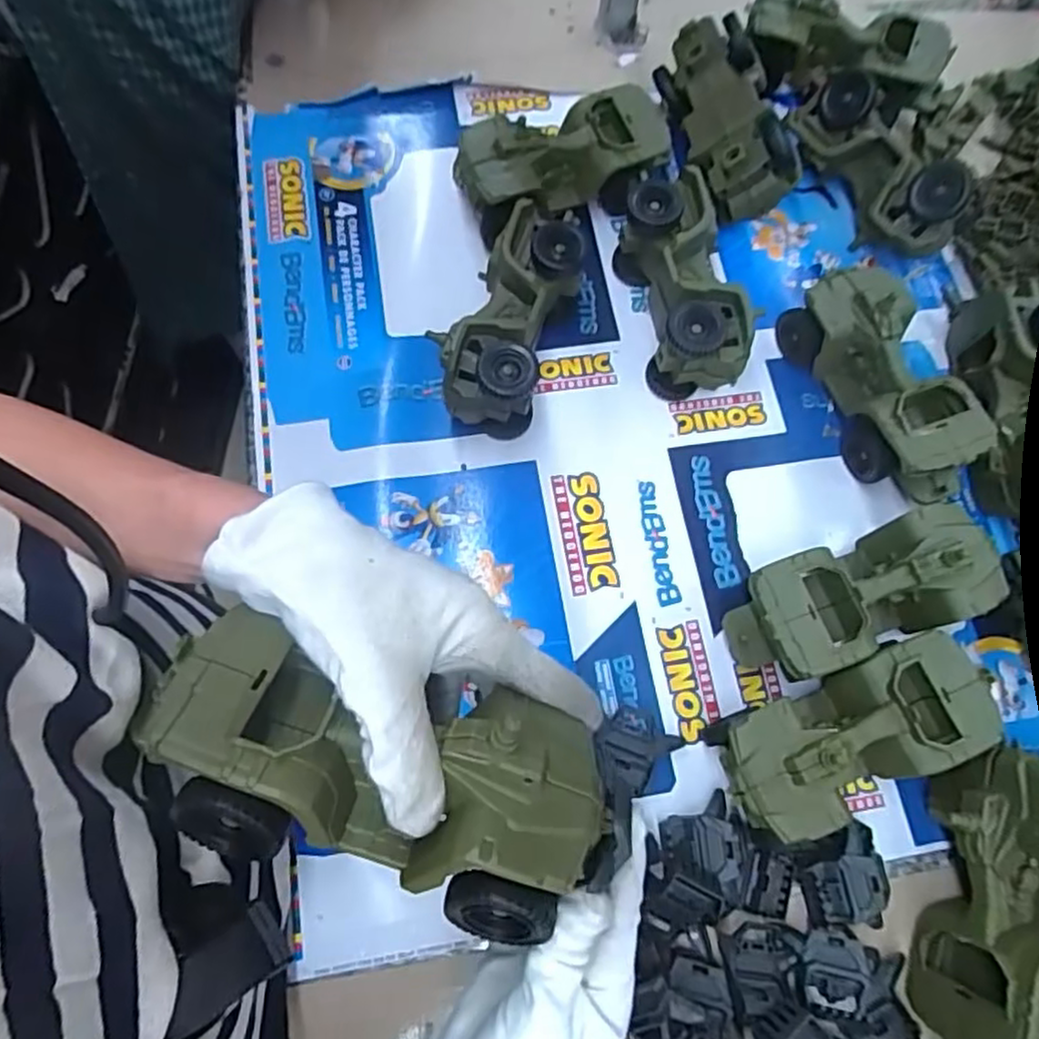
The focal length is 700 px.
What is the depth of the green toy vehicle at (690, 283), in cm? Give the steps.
Edges: (651, 176), (714, 390)
Actual span ≈ 18.1 cm
Apparent span = √((714 - 651)² + (390 - 176)²) = 223 px
Depth = focal length × actual span / apparent span = 700 × 18.1 / 223 = 56.8 cm
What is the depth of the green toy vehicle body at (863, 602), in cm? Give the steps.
Edges: (727, 647), (992, 544)
Actual span ≈ 20.1 cm
Apparent span = √((992 - 727)² + (647 - 544)²) = 284 px
Depth = focal length × actual span / apparent span = 700 × 20.1 / 284 = 49.5 cm
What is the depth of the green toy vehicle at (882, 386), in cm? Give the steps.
Edges: (815, 283), (951, 492)
Actual span ≈ 19.5 cm
Apparent span = √((951 - 815)² + (492 - 283)²) = 249 px
Depth = focal length × actual span / apparent span = 700 × 19.5 / 249 = 54.8 cm
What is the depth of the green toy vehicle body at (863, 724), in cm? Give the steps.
Edges: (736, 798), (985, 674)
Actual span ≈ 18.4 cm
Apparent span = √((985 - 736)² + (798 - 674)²) = 278 px
Depth = focal length × actual span / apparent span = 700 × 18.4 / 278 = 46.3 cm
